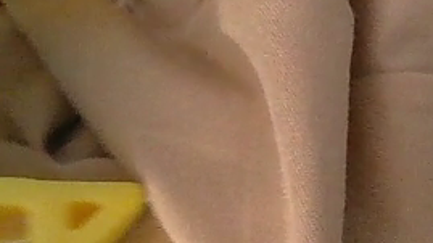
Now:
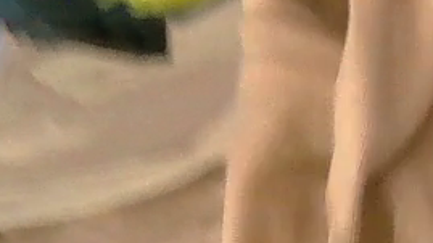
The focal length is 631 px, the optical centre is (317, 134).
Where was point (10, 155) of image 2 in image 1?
out of view
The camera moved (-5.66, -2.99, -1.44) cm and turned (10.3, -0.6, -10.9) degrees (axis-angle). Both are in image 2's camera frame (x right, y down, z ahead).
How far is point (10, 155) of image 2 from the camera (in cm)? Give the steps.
Same point in image 1: out of view, so can't triangulate
Estimated depth: about 33.8 cm
